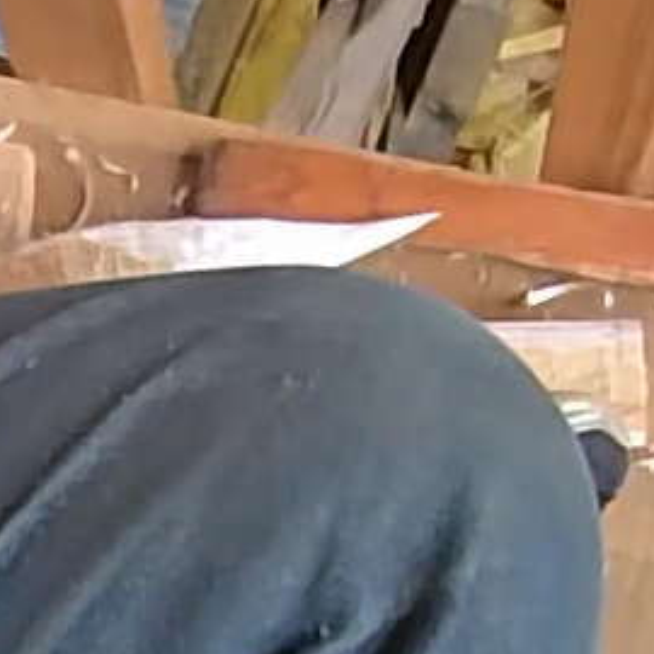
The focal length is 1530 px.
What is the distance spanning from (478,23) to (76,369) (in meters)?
1.699

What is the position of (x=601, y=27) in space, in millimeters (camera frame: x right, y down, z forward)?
(85, -92, 474)

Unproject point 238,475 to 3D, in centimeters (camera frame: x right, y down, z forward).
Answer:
(-1.6, 2.7, 27.8)

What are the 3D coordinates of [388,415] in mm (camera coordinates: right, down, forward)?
(11, 16, 281)

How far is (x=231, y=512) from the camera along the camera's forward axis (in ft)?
0.906

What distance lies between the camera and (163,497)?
280 millimetres

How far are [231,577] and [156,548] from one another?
15mm

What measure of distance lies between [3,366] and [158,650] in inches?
2.79

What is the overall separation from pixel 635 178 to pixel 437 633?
305 mm

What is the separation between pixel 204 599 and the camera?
0.899 ft

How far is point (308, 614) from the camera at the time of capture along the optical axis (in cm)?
27.5

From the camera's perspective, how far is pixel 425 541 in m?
0.276

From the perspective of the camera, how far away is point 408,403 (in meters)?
0.284

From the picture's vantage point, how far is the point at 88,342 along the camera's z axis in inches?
12.24

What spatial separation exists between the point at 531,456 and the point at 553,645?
0.036 meters

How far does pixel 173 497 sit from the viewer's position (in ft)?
0.915

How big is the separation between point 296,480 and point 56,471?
0.156ft

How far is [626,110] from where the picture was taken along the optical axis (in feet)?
1.676
